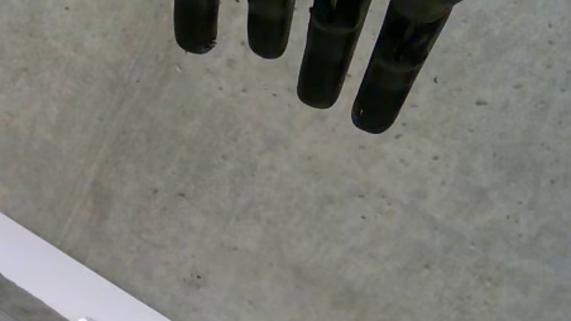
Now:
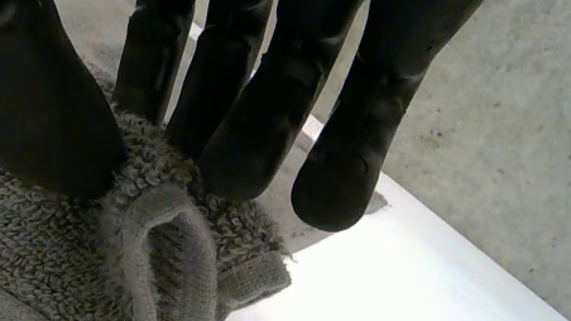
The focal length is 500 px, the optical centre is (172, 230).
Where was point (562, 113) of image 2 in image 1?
[282, 252]
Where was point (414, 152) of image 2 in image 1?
[183, 293]
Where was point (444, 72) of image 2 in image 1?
[190, 225]
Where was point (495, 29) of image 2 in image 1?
[220, 189]
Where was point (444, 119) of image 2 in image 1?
[199, 264]
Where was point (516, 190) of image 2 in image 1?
[265, 317]
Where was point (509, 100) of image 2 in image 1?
[243, 244]
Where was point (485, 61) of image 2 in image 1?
[219, 214]
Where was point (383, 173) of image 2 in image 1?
[160, 315]
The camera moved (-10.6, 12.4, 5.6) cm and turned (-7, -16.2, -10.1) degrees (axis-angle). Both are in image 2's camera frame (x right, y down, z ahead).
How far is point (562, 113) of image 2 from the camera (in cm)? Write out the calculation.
Match in image 1: (282, 252)
Lens distortion: too large to triangulate
Depth by eye ≈ 54.8 cm
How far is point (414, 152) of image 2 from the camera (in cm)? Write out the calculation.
Match in image 1: (183, 293)
Lens distortion: small
With the camera's turn undone = (183, 293) rotated by (7, 16.2, 10.1) degrees = (322, 247)
Shift in y = 247 - 152 = 95 px
Pixels from centre = 247 - 230 = 17 px
Depth = (focal length × move down - pixels from centre × move ahead) / shift = (500 × 12.4 - 17 × 5.6) / 95 = (6200 - 95.2) / 95 = 6104.8 / 95 = 64.3 cm
